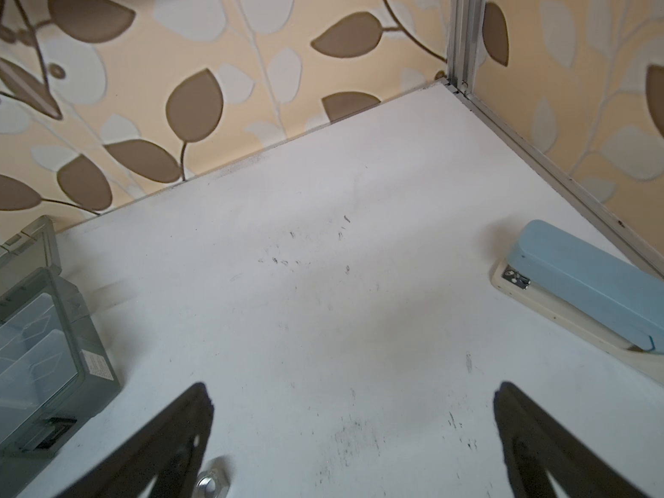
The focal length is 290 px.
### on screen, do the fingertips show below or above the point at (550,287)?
Below.

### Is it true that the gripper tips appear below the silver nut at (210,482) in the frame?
No.

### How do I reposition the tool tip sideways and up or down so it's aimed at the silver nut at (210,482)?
11.2cm to the left and 17.9cm down.

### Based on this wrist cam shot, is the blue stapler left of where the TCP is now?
No.

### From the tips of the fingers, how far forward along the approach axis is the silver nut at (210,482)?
Around 6.0cm.

